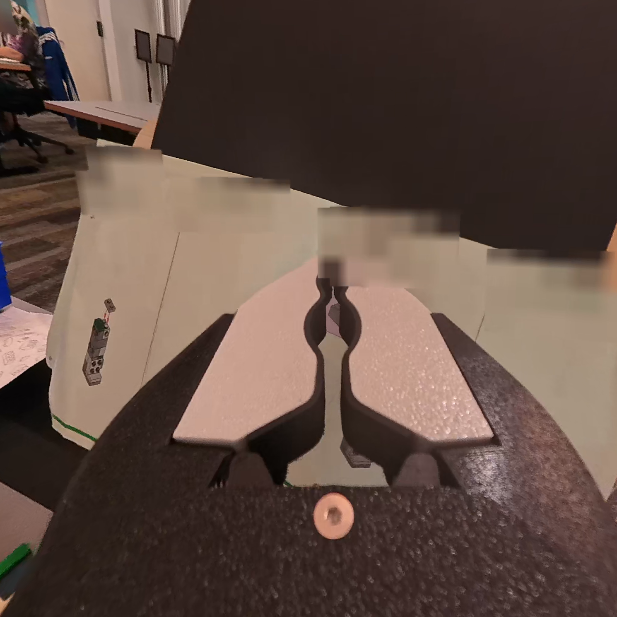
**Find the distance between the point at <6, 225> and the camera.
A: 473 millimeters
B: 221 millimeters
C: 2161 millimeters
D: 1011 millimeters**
C: 2161 millimeters

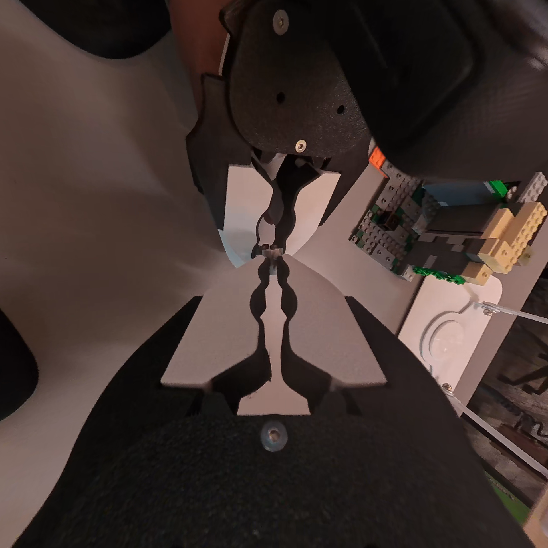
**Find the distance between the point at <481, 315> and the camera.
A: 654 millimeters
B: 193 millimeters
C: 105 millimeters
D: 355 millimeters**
D: 355 millimeters

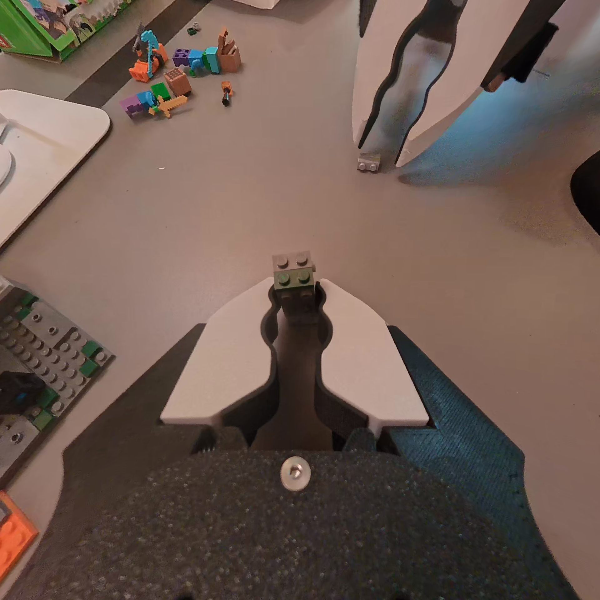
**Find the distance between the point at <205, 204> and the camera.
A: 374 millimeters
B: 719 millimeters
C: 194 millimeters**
C: 194 millimeters

